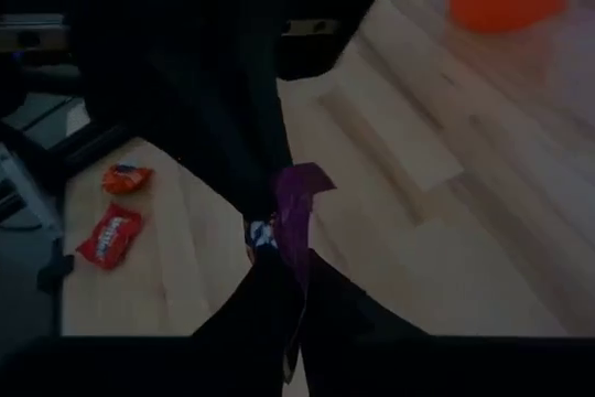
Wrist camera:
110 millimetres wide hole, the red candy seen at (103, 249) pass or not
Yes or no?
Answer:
Yes
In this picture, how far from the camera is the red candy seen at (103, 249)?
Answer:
445 millimetres from the camera.
